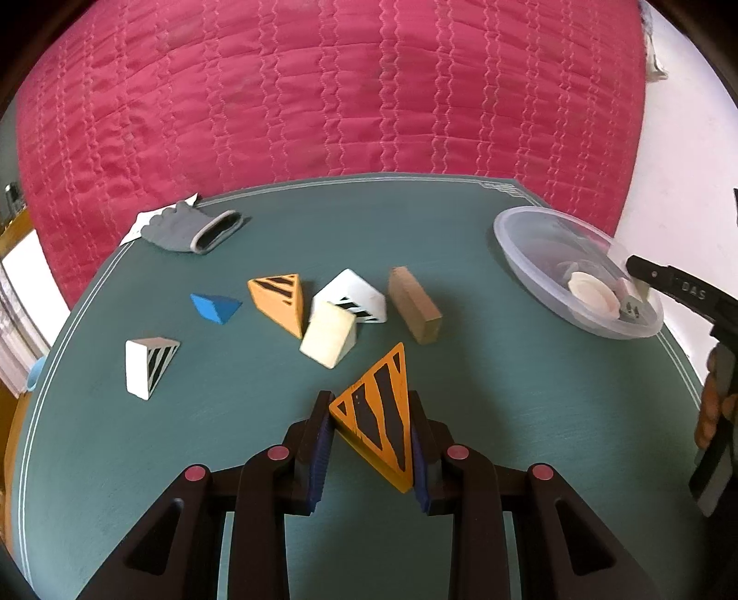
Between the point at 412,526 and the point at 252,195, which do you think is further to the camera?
the point at 252,195

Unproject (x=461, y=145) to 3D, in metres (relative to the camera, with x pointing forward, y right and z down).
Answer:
(0.444, 0.172, -0.341)

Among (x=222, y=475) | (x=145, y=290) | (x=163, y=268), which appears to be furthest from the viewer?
(x=163, y=268)

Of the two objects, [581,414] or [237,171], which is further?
[237,171]

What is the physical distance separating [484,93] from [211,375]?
0.597m

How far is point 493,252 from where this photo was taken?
28.4 centimetres

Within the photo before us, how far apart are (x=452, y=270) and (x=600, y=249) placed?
24.6 cm

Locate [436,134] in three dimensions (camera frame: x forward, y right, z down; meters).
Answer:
(0.427, 0.120, -0.348)

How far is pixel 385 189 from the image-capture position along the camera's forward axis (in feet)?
1.317

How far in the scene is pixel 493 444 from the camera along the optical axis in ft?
0.475

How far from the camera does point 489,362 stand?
18.6cm

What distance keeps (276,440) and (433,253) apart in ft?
0.733

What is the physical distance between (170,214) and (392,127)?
0.393 metres

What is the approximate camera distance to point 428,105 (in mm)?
385

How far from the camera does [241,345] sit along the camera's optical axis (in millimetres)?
195

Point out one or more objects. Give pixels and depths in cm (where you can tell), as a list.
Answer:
- striped orange wedge [381,427]: 9.3 cm
- worktop [139,462]

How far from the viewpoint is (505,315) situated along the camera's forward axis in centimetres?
21.8

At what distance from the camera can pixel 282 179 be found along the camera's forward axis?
17.33 inches
